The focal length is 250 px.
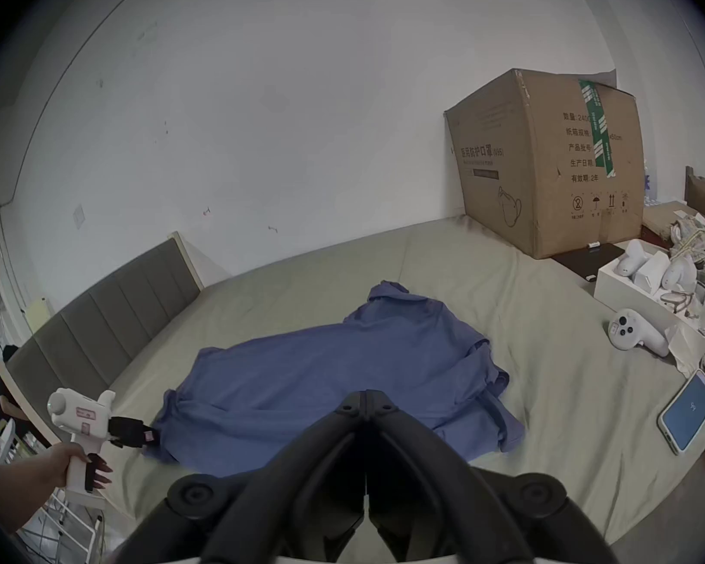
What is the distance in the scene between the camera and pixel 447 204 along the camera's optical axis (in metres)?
1.068

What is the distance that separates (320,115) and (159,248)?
1036mm

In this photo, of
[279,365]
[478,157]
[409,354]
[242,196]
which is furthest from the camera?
[242,196]

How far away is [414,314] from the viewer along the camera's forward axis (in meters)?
0.472

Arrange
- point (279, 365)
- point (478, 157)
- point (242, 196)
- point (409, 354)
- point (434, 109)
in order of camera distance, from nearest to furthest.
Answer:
1. point (409, 354)
2. point (279, 365)
3. point (478, 157)
4. point (434, 109)
5. point (242, 196)

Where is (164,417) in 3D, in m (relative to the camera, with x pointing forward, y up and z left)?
(0.368, -0.281, 0.407)

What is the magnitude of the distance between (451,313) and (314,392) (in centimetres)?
28.7

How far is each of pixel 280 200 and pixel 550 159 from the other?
107.8 cm

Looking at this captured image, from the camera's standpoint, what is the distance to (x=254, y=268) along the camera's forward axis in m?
1.255

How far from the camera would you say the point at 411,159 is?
0.993m

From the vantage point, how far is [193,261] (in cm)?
127.7

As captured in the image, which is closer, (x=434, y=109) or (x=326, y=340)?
(x=326, y=340)

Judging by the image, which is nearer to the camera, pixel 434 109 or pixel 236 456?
pixel 236 456

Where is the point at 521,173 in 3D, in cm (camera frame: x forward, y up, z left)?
(50.6, 29.3, -44.2)

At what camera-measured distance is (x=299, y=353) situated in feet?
1.558

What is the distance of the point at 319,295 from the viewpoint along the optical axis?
703 millimetres

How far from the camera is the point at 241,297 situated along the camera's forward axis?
0.912m

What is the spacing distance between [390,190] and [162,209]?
1.296 m

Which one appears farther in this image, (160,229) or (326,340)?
(160,229)

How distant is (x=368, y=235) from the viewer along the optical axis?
114.0 centimetres

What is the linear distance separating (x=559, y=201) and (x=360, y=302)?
0.590 m

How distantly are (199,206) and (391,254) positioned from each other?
1059 millimetres

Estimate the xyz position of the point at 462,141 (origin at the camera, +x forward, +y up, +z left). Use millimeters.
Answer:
(838, 585, -442)
